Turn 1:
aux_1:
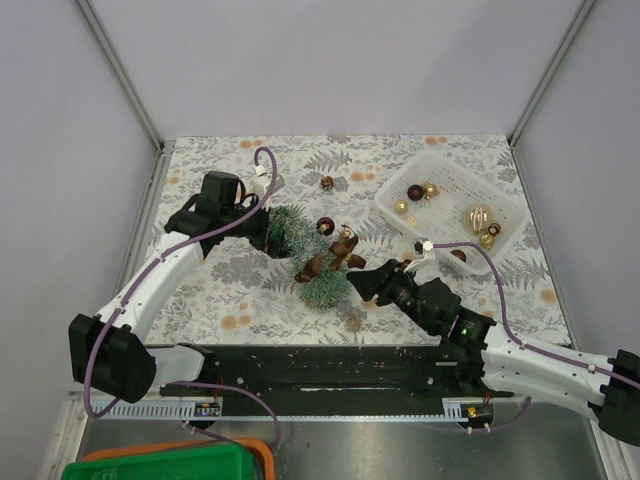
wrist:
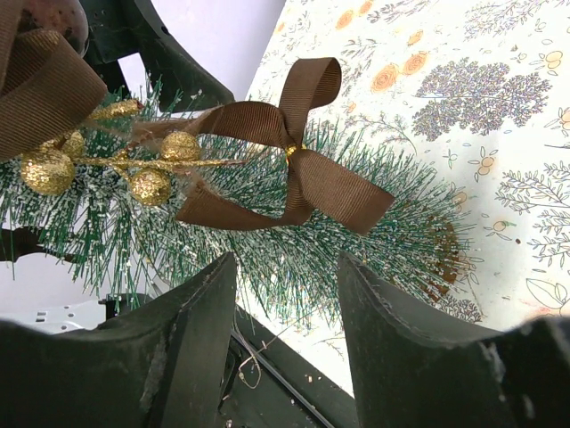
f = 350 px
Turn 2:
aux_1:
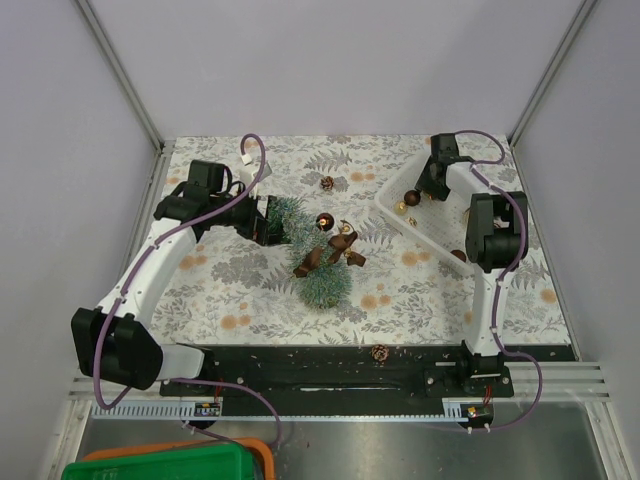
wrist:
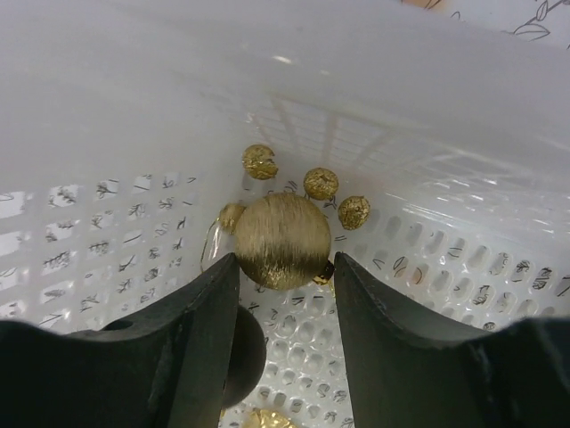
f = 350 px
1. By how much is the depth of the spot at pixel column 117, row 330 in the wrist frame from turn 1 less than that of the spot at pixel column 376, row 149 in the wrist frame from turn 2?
7.1 cm
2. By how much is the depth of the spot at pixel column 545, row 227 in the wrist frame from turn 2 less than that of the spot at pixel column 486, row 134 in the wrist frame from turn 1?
16.1 cm
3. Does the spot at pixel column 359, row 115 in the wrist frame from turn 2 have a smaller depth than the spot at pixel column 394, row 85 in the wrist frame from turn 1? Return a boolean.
true
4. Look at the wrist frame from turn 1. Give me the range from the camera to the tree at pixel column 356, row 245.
approx. 21.1 cm
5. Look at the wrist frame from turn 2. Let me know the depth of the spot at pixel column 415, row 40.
approx. 13.3 cm
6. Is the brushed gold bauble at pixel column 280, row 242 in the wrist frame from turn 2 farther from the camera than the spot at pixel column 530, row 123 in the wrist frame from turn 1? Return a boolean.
false
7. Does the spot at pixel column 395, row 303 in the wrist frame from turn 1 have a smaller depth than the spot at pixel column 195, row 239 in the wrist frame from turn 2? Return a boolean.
true
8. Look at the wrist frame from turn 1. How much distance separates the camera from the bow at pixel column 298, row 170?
approx. 14.5 cm
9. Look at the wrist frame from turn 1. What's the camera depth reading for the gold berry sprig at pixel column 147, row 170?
approx. 12.1 cm
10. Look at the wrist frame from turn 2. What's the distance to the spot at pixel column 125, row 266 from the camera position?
approx. 12.8 cm
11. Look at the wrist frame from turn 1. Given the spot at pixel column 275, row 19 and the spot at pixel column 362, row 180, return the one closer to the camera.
the spot at pixel column 362, row 180
